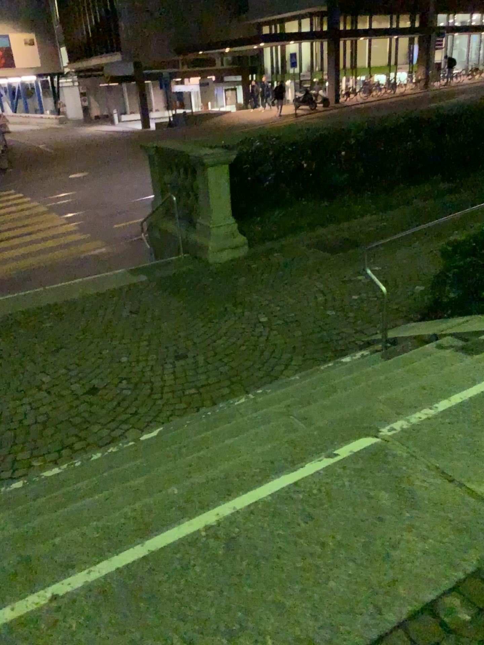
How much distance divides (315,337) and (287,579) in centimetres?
336

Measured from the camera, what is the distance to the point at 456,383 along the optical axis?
2816 mm

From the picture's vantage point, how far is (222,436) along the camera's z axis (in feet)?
10.0

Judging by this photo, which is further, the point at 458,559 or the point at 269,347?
the point at 269,347

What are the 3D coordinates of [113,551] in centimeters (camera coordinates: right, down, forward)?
(-44, 82, 186)

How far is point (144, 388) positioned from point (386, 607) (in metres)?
3.13

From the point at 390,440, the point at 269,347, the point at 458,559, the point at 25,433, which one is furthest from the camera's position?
the point at 269,347

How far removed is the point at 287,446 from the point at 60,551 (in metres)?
1.07

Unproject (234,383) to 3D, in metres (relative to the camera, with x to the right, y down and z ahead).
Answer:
(-0.05, 0.55, 4.34)

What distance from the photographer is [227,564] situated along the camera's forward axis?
171 centimetres

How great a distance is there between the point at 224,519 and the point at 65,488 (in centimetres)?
127

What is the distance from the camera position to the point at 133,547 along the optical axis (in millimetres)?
1826

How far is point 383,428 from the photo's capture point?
2.39m

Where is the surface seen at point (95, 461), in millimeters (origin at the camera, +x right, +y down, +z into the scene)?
(-880, 883, 3254)

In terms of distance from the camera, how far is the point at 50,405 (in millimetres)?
4270

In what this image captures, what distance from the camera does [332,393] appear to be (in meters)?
3.24

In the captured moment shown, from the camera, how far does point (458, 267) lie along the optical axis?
4.78m

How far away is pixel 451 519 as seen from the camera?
1816 millimetres

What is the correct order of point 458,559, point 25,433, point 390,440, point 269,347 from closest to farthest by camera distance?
point 458,559, point 390,440, point 25,433, point 269,347

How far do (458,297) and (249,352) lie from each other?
1924mm

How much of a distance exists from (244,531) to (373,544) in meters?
0.43

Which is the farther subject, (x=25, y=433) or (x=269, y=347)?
(x=269, y=347)
